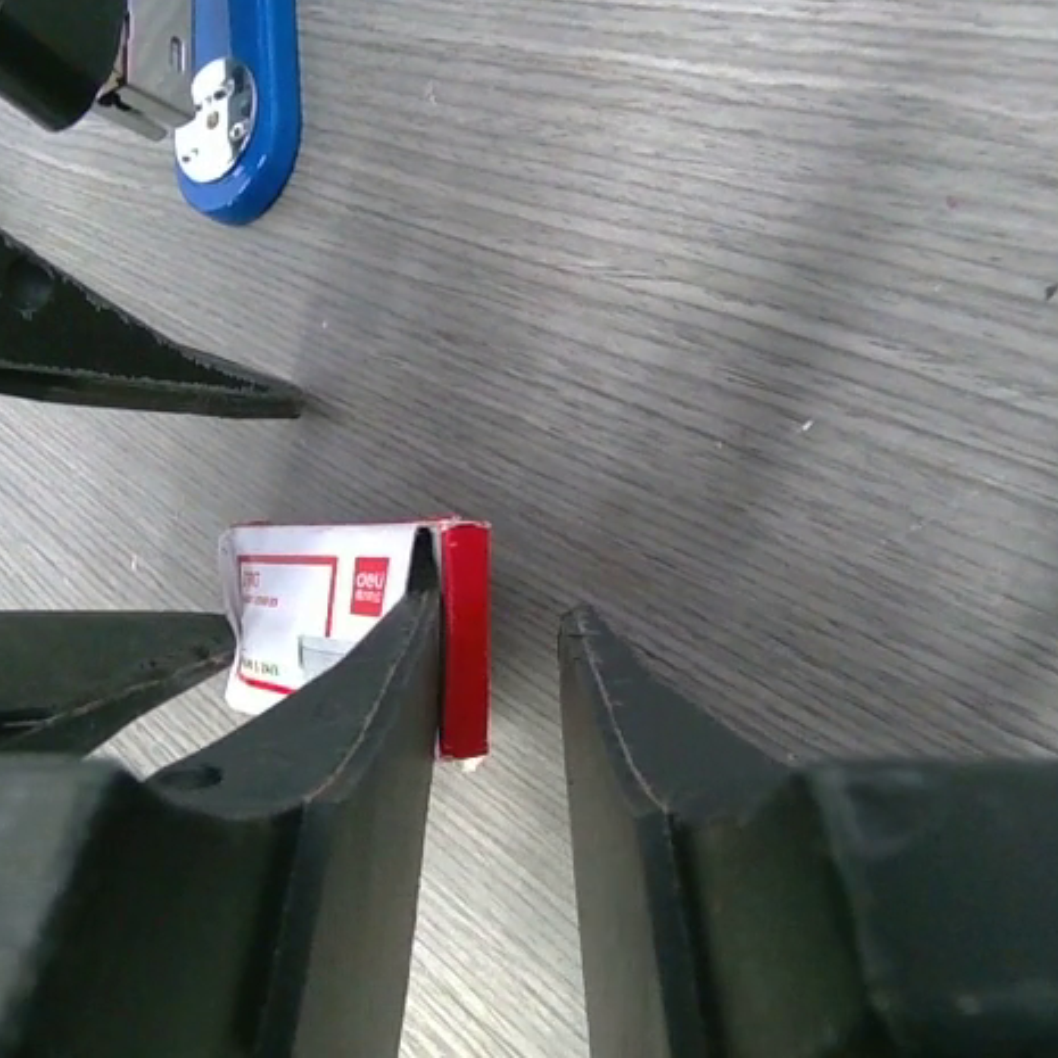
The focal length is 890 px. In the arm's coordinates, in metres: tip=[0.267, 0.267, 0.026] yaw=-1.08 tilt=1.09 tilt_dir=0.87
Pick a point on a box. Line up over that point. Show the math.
Box: pixel (467, 626)
Going straight down, the gripper lands at: (533, 617)
Gap right in the image: about 0.005 m (measured in the arm's xy plane; from this camera angle, the point appears left of the landing spot)
Gap up in the image: about -0.001 m
Image right, in the arm's axes = (cos(yaw), sin(yaw)) = (cos(-1.08), sin(-1.08)) = (0.471, -0.882)
Image up, in the arm's axes = (-sin(yaw), cos(yaw)) = (0.882, 0.471)
Move = gap right * image right + gap up * image up = 0.005 * (0.471, -0.882) + (-0.001) * (0.882, 0.471) = (0.001, -0.005) m
Target = tip + move = (0.267, 0.267) + (0.001, -0.005) = (0.268, 0.262) m
Distance to move = sqrt(0.001^2 + (-0.005)^2) = 0.005 m
Lined up to begin with (within 0.02 m)? 0.005 < 0.02, so yes
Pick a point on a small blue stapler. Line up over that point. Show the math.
Small blue stapler: pixel (226, 92)
Going straight down, the gripper lands at: (533, 617)
Gap right in the image: about -0.073 m
Gap up in the image: about 0.115 m
Image right, in the arm's axes = (cos(yaw), sin(yaw)) = (cos(-1.08), sin(-1.08)) = (0.471, -0.882)
Image up, in the arm's axes = (-sin(yaw), cos(yaw)) = (0.882, 0.471)
Move = gap right * image right + gap up * image up = -0.073 * (0.471, -0.882) + 0.115 * (0.882, 0.471) = (0.067, 0.119) m
Target = tip + move = (0.267, 0.267) + (0.067, 0.119) = (0.334, 0.386) m
Distance to move = sqrt(0.067^2 + 0.119^2) = 0.137 m
Lined up to begin with (within 0.02 m)? 0.137 >= 0.02, so no
